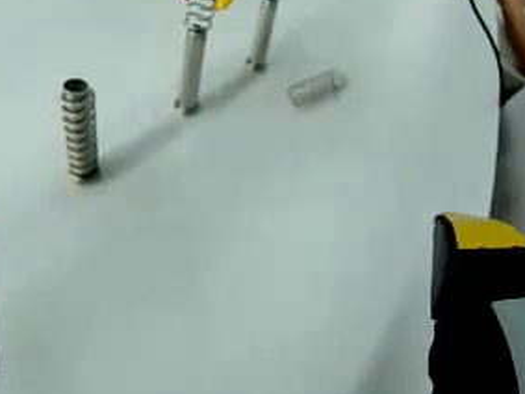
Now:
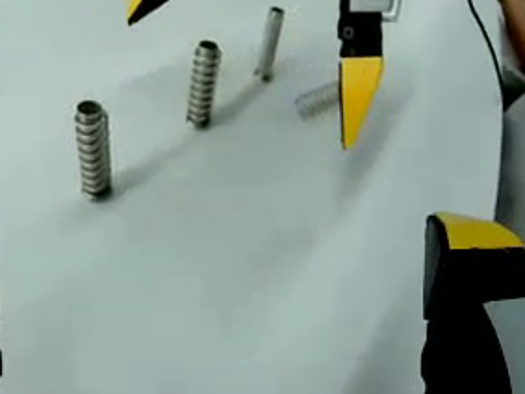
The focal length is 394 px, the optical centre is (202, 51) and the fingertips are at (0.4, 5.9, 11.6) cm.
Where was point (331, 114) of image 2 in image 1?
[325, 104]
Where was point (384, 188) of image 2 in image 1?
[382, 183]
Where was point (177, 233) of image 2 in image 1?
[165, 217]
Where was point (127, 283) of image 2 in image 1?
[114, 268]
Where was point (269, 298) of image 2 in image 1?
[260, 288]
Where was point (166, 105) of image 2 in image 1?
[157, 90]
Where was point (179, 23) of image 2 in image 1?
[174, 12]
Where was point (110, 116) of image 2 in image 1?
[96, 94]
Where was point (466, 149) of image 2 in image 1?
[463, 144]
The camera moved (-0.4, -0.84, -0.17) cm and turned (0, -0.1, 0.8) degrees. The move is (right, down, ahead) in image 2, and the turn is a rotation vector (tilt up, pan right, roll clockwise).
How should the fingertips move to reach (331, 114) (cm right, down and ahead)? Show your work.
Same point in image 1: (325, 104)
Lens distortion: too large to triangulate
Estimated depth: about 27.1 cm
Right of the camera: about 9.3 cm
Down from the camera: about 4.5 cm
Offset = (right, down, depth) - fingertips = (9.3, 4.5, 27.1) - (0.4, 5.9, 11.6) = (8.9, -1.4, 15.5) cm
Would the fingertips close on that exact spot? no
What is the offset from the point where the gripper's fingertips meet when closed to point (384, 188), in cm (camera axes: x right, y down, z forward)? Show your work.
Same point in image 1: (382, 183)
Lens distortion: too large to triangulate
Estimated depth: about 21.2 cm
Right of the camera: about 11.1 cm
Down from the camera: about 8.4 cm
Offset = (right, down, depth) - fingertips = (11.1, 8.4, 21.2) - (0.4, 5.9, 11.6) = (10.7, 2.5, 9.6) cm
Would the fingertips close on that exact spot? no
